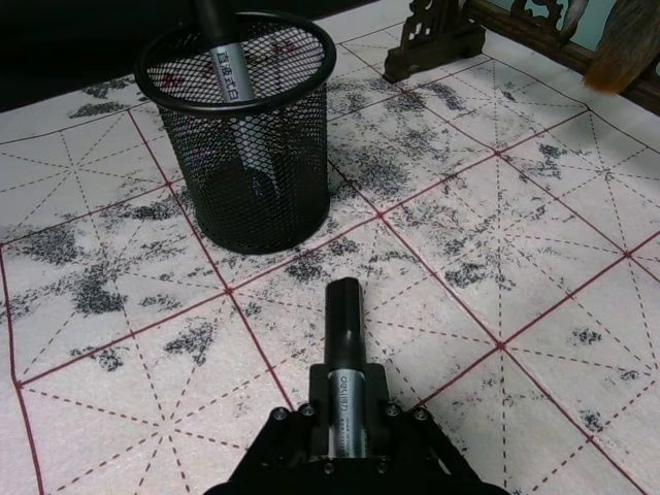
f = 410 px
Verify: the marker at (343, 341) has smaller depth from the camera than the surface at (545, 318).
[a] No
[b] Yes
[b]
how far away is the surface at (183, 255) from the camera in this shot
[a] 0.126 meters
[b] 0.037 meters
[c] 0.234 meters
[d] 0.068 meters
[c]
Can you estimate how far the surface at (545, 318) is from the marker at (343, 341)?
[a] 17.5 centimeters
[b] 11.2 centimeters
[b]
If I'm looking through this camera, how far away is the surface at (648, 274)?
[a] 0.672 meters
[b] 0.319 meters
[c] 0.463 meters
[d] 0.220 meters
[d]
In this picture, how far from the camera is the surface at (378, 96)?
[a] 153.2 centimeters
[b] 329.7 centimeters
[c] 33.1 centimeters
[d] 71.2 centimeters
[c]
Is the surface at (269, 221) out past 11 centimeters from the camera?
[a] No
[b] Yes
[b]
